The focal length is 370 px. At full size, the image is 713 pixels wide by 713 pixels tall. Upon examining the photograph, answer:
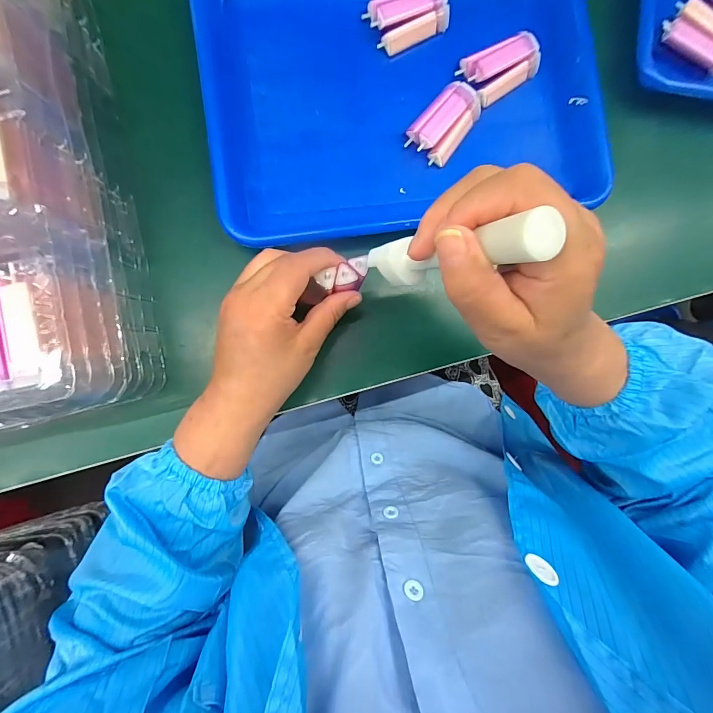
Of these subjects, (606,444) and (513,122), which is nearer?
(606,444)

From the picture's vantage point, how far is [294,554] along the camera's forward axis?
262 mm

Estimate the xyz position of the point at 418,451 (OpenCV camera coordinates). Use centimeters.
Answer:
(6.3, 9.8, 38.0)

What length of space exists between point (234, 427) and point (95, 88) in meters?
0.289

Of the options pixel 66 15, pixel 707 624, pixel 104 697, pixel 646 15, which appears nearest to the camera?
pixel 707 624

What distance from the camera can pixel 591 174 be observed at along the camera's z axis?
12.67 inches

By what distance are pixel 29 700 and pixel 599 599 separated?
1.137 feet

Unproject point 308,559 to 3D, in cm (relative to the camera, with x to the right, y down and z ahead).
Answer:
(-3.4, 14.1, 25.6)

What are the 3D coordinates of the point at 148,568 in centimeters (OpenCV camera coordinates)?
(-14.2, 14.6, 25.3)

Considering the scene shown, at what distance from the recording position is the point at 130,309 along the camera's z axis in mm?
279

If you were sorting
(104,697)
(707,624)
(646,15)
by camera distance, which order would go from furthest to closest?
(646,15) > (104,697) > (707,624)

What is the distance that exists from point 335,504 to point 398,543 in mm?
80

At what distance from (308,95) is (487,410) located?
1.240 ft

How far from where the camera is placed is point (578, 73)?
326mm

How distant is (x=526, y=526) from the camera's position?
25.0cm

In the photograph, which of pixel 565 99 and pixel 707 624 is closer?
pixel 707 624

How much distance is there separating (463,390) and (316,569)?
11.12 inches

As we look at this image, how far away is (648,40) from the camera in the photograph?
1.072 feet

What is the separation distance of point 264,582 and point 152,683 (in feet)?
0.253

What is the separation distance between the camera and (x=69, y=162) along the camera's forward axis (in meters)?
0.233

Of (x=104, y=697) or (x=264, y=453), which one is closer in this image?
(x=104, y=697)

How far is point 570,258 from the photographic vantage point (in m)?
0.149

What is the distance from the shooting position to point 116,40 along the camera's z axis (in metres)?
0.316
